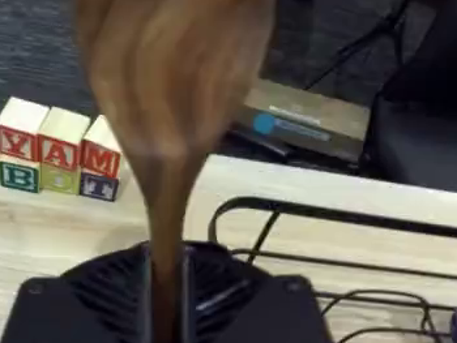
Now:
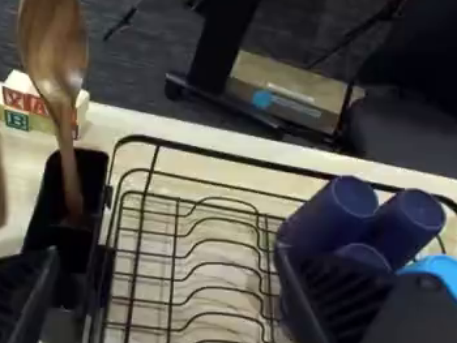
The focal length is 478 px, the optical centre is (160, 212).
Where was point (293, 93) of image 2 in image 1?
[297, 116]
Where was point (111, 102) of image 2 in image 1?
hidden
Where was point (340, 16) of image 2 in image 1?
[329, 34]
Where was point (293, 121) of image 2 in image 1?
[299, 146]
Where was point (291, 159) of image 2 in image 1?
[417, 208]
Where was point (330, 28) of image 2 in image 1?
[321, 46]
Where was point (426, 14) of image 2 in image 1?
out of view
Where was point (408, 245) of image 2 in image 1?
out of view
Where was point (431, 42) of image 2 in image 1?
out of view
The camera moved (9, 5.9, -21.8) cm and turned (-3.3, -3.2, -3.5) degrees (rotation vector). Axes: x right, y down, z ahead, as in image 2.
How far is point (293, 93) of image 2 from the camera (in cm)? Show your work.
Match in image 1: (297, 116)
Lens distortion: small
With the camera's turn undone = (297, 116) rotated by (3.3, 3.2, 3.5) degrees = (335, 95)
Disparity in x = 335 - 293 = 42 px
Pixels from centre = 335 - 160 = 175 px
Depth = (focal length * move right - pixels from centre * move ahead) / disparity = (478 * 9 - 175 * (-21.8)) / 42 = (4302 - (-3815)) / 42 = 8117 / 42 = 193.3 cm
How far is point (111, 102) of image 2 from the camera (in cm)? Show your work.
Match in image 1: hidden, so can't triangulate
Depth by eye ≈ 186.5 cm
